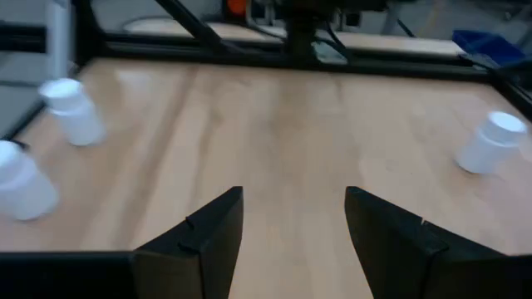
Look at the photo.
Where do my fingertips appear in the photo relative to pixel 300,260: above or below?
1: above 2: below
1
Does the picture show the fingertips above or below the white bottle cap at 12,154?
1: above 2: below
2
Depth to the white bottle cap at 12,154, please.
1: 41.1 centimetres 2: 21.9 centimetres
2
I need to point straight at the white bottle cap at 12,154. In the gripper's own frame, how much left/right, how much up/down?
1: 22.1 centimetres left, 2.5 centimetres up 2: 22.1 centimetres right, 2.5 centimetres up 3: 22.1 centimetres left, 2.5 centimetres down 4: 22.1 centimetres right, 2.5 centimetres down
3
